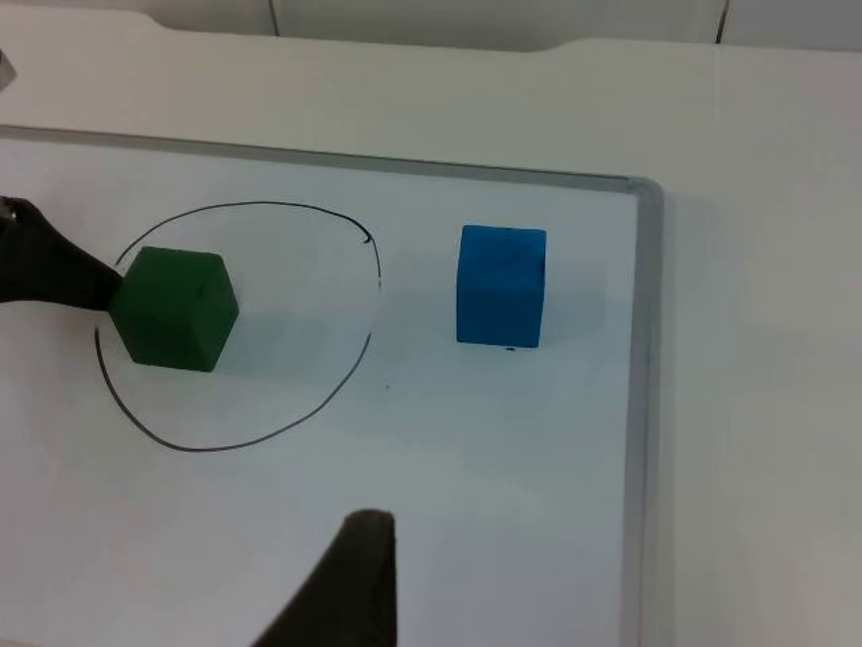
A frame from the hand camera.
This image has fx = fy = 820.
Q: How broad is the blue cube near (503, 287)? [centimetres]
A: 4.8 cm
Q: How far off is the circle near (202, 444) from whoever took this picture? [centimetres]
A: 44.6 cm
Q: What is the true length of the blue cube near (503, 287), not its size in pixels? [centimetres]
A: 6.9 cm
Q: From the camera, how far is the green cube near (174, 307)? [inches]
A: 17.4 in
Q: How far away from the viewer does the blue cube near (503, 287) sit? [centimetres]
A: 44.3 cm
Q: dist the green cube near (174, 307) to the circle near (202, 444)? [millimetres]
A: 75 mm
